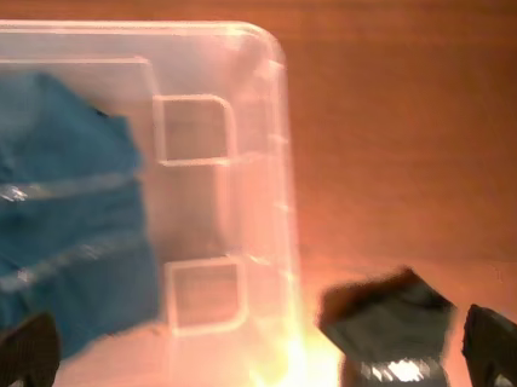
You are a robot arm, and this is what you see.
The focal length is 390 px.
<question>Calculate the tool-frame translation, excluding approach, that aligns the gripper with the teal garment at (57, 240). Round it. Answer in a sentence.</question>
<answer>The in-plane displacement from the gripper axis to the teal garment at (57, 240) amounts to 15 cm to the left and 10 cm down.</answer>
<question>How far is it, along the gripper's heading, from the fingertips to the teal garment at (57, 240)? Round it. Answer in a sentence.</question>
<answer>Counting only the direction the gripper points, the teal garment at (57, 240) is ahead of the jaw tips by 20 cm.</answer>
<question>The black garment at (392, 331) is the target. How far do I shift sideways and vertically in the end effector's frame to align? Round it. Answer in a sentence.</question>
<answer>Aligning the claw with the black garment at (392, 331) in the end effector's frame takes 16 cm to the right and 24 cm down.</answer>
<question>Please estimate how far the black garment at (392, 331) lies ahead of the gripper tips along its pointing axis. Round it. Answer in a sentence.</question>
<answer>The black garment at (392, 331) lies ahead of the gripper tips, along the gripper axis, by 25 cm.</answer>
